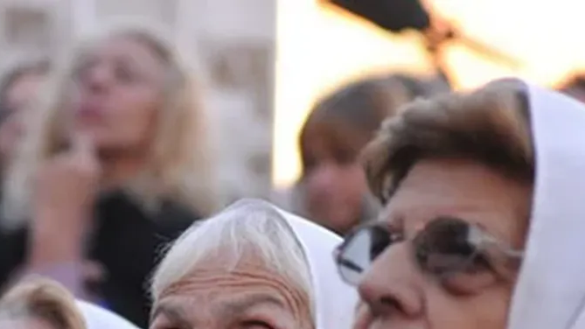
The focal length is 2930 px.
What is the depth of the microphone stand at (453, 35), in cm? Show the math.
Endpoints: (429, 13), (519, 66)
Real span ≈ 24.9 cm
Span in pixels = √((519 − 429)² + (66 − 13)²) = 104 px
Depth = focal length × real span ÷ span in pixels = 2930 × 24.9 ÷ 104 = 701.5 cm
